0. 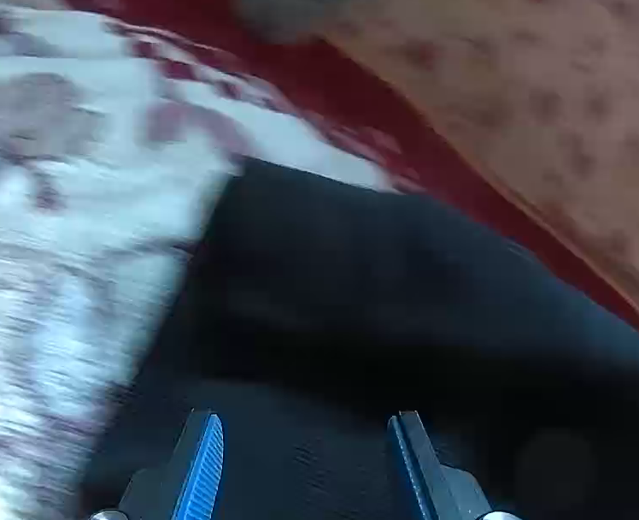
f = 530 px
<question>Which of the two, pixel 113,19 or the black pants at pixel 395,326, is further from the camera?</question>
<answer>Pixel 113,19</answer>
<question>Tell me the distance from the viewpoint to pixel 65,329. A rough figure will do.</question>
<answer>16 cm</answer>
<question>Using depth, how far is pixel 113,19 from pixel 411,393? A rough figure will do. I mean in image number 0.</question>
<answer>29 cm</answer>
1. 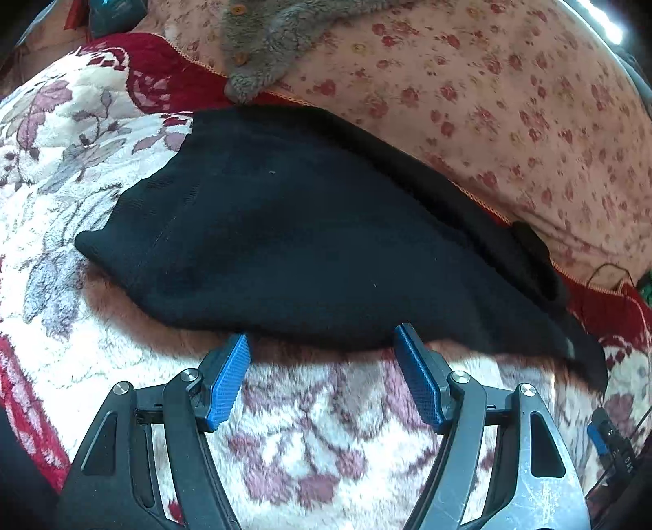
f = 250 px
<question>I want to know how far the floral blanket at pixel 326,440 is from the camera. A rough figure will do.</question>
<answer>10 cm</answer>
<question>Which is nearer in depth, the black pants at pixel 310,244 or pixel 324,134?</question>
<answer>The black pants at pixel 310,244</answer>
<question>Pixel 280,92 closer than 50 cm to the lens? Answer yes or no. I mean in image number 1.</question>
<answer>Yes</answer>
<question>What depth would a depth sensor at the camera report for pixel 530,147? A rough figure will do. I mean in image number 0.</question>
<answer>43 cm</answer>
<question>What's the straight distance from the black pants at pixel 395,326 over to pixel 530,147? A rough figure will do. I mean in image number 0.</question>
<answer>33 cm</answer>
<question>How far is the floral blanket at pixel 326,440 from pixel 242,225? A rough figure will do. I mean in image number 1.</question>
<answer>12 cm</answer>
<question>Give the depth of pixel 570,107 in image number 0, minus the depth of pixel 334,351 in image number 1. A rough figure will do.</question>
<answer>30 cm</answer>
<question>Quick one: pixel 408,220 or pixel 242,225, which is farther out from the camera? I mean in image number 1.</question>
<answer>Pixel 408,220</answer>
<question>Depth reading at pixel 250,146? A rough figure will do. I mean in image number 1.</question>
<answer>19 cm</answer>
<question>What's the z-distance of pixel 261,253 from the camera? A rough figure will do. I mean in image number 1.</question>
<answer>13 cm</answer>
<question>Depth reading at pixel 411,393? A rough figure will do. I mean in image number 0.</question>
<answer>17 cm</answer>
